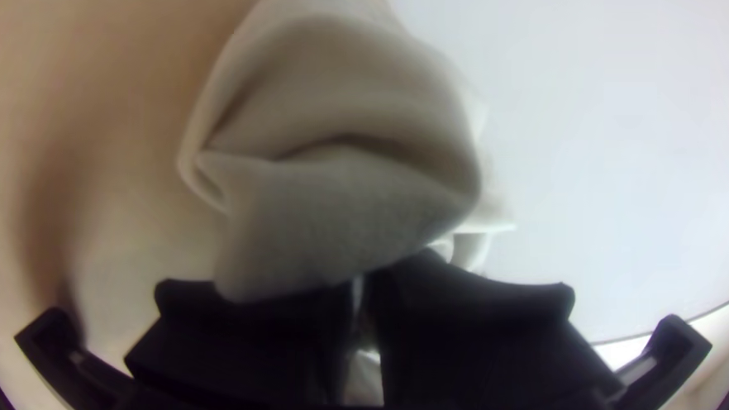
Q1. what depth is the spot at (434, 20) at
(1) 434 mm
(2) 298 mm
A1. (2) 298 mm

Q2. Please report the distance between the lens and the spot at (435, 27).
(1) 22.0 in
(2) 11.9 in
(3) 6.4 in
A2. (2) 11.9 in

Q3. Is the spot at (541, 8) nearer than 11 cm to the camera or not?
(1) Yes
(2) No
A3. (2) No

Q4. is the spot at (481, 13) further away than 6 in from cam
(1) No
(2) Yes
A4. (2) Yes

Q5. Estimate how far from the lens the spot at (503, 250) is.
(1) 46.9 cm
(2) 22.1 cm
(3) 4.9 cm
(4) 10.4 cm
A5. (1) 46.9 cm

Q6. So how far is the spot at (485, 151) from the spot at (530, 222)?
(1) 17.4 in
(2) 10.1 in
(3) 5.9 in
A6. (3) 5.9 in

